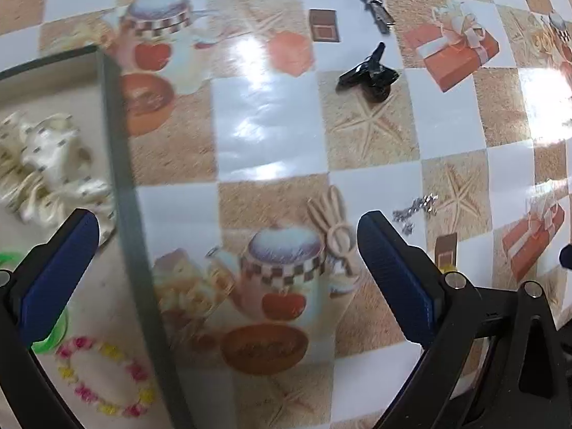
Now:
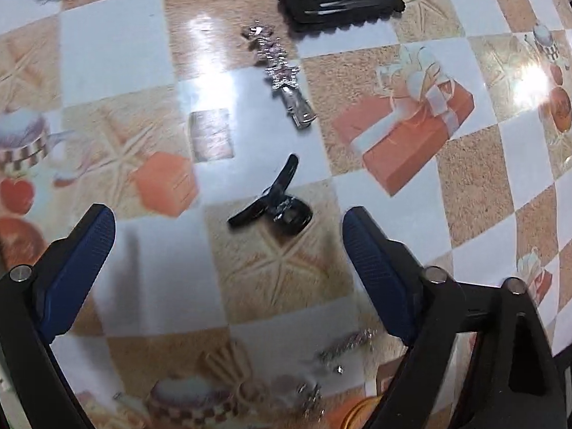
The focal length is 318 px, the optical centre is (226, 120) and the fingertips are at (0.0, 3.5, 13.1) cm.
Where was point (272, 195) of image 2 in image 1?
[372, 61]
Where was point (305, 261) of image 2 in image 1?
[387, 125]
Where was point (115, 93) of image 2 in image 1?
out of view
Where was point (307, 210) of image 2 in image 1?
[389, 85]
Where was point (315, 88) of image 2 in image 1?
[392, 10]
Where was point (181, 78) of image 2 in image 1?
out of view
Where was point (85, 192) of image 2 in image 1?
[223, 53]
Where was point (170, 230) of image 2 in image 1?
[291, 85]
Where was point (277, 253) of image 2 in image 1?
[368, 114]
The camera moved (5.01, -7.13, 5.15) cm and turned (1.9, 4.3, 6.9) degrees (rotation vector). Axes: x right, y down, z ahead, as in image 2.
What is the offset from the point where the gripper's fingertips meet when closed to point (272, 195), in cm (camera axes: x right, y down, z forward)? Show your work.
Match in image 1: (372, 61)
Lens distortion: too large to triangulate
Depth by eye ≈ 14.4 cm
Right of the camera = (x - centre x) × depth / focal length = (272 - 226) × 14.4 / 318 = 2.1 cm
Down from the camera = (y - centre y) × depth / focal length = (195 - 120) × 14.4 / 318 = 3.4 cm
From the fingertips = (right, down, depth) - fingertips = (2.1, 3.4, 14.4) - (0.0, 3.5, 13.1) = (2.1, -0.1, 1.3) cm
Would closing now pinch that exact spot? maybe
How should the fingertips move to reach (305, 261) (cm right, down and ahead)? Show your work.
Match in image 1: (387, 125)
Lens distortion: too large to triangulate
Depth by eye ≈ 14.0 cm
Right of the camera ≈ 3.8 cm
Down from the camera ≈ 6.8 cm
From the fingertips = (right, down, depth) - fingertips = (3.8, 6.8, 14.0) - (0.0, 3.5, 13.1) = (3.8, 3.3, 0.9) cm
Would closing now pinch that exact spot? no
